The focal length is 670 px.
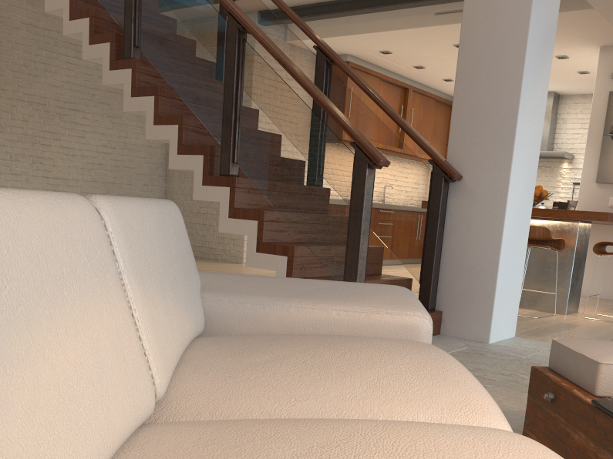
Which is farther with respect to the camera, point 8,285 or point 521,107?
point 521,107

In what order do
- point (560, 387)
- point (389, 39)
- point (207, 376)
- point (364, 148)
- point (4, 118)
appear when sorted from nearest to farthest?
point (207, 376) < point (560, 387) < point (364, 148) < point (4, 118) < point (389, 39)

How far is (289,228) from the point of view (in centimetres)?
430

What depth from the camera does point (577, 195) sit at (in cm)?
1067

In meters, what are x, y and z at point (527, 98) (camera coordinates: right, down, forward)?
(1.35, -0.79, 4.27)

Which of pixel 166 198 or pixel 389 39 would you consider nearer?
pixel 389 39

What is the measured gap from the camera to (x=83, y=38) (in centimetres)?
522

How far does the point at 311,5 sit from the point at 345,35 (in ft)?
1.92

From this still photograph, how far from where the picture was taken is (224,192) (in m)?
4.31

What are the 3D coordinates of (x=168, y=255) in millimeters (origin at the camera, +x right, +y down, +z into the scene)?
(-327, 62, 1605)

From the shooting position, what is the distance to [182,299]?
1623mm

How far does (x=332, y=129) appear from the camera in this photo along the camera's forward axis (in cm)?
497

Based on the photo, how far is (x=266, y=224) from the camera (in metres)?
4.12

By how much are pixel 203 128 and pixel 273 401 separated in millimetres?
3650

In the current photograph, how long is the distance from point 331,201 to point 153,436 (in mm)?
2926

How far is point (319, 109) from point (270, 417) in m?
3.99

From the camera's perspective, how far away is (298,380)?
1.32 m

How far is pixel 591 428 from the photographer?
1732 mm

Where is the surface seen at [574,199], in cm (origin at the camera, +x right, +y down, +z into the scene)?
(419, -46, 1070)

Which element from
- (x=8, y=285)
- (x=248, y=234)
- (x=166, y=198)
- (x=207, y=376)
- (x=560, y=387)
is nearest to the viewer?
(x=8, y=285)

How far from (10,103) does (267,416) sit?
297 inches

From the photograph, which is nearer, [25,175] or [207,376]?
[207,376]

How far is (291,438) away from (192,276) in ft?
3.23
